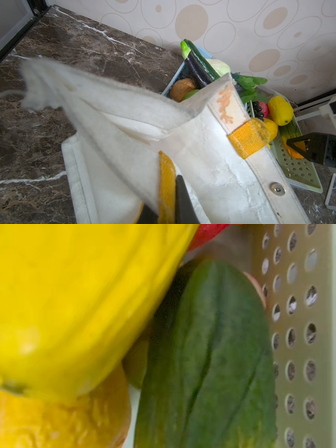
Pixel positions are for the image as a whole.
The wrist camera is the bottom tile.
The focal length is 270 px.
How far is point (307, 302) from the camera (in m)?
0.119
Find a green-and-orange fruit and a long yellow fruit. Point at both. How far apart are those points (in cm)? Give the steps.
Green-and-orange fruit: at (206, 367), depth ≈ 7.5 cm
Long yellow fruit: at (78, 254), depth ≈ 5.8 cm
Gap across the image ≈ 3.6 cm
Depth gap = 7.5 − 5.8 = 1.7 cm
Distance = √(gap across the image² + depth gap²) = √(3.6² + 1.7²) = 4.0 cm
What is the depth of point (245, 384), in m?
0.077
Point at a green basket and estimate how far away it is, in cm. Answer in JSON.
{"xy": [299, 326], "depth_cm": 12.2}
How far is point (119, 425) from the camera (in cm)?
11.4
